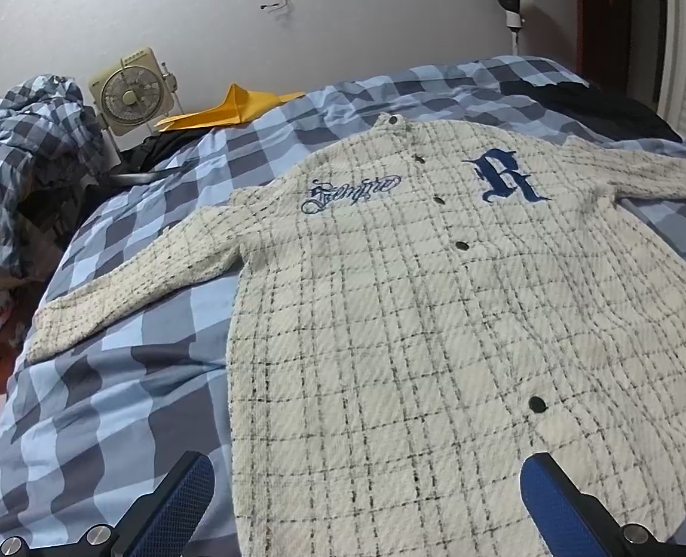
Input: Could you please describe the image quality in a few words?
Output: Slightly soft and grainy, but clear enough.
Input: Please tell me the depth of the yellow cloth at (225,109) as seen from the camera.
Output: 0.897m.
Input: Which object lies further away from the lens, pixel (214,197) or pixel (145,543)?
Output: Pixel (214,197).
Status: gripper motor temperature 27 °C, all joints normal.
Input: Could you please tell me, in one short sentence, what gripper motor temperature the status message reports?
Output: The reported gripper motor temperature is 27 °C.
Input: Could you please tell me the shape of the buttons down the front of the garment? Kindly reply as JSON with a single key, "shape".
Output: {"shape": "round"}
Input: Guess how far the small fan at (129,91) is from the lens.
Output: 1.498m.
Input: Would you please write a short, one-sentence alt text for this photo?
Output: A cream checked button-up garment with blue embroidery lies spread out on a checked bedcover, with gripper fingers at the bottom edge.
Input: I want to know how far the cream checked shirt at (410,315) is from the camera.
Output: 0.341m.
